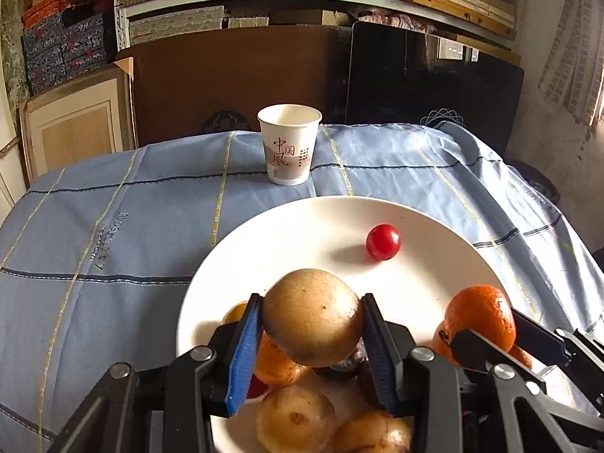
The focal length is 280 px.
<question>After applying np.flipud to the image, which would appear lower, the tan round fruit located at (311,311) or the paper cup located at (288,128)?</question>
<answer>The paper cup</answer>
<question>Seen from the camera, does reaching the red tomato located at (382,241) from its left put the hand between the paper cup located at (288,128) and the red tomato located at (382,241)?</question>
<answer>Yes</answer>
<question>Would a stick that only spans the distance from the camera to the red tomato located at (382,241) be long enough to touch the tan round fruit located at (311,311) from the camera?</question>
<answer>Yes</answer>
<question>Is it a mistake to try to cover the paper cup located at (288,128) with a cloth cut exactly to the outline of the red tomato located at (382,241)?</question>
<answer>Yes</answer>
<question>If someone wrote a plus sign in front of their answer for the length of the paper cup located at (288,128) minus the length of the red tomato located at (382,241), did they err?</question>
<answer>No</answer>
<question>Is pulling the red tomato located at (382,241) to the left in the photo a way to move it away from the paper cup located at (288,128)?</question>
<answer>No</answer>
